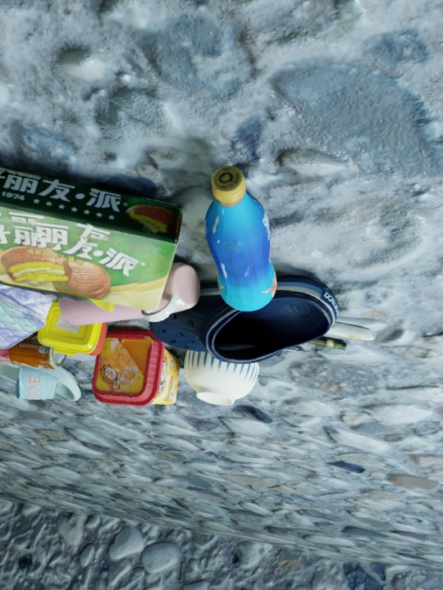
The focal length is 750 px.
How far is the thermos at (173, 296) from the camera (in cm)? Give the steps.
Edges: (66, 320), (199, 279)
True size across the line of sight ≈ 17.7 cm
Size in the image = √((199 − 66)² + (320 − 279)²) = 139 px
Distance = focal length × true size ÷ size in the image = 750 × 17.7 ÷ 139 = 95.5 cm
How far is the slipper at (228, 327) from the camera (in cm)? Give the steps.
Edges: (149, 327), (339, 308)
True size across the line of sight ≈ 23.5 cm
Size in the image = √((339 − 149)² + (327 − 308)²) = 191 px
Distance = focal length × true size ÷ size in the image = 750 × 23.5 ÷ 191 = 92.3 cm
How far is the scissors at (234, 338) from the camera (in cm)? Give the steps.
Edges: (150, 324), (316, 337)
True size across the line of sight ≈ 23.8 cm
Size in the image = √((316 − 150)² + (337 − 324)²) = 167 px
Distance = focal length × true size ÷ size in the image = 750 × 23.8 ÷ 167 = 106.9 cm
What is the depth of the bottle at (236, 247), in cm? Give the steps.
Edges: (229, 166), (248, 311)
True size across the line of sight ≈ 15.0 cm
Size in the image = √((248 − 229)² + (311 − 166)²) = 146 px
Distance = focal length × true size ÷ size in the image = 750 × 15.0 ÷ 146 = 77.1 cm
